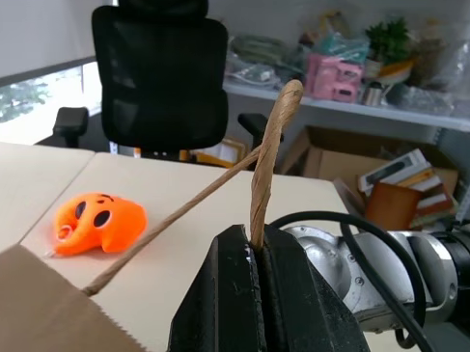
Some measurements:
[request] Please, the length of the orange plush toy? (Unit: metres) Just the number.
[reply] 0.098
